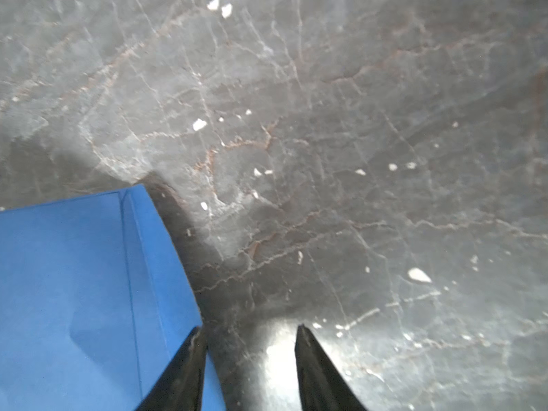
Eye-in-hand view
the envelope at column 43, row 302 depth value: 88 mm.
camera depth of the spot at pixel column 499, row 268: 106 mm.
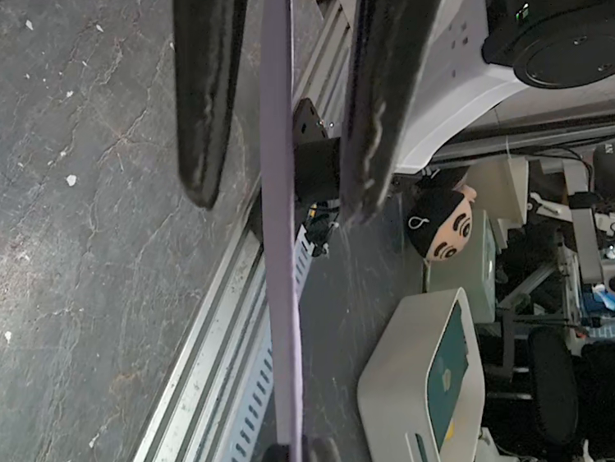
the spot at pixel column 205, row 421 depth value: 462 mm.
camera depth of the spot at pixel column 183, row 15: 85 mm.
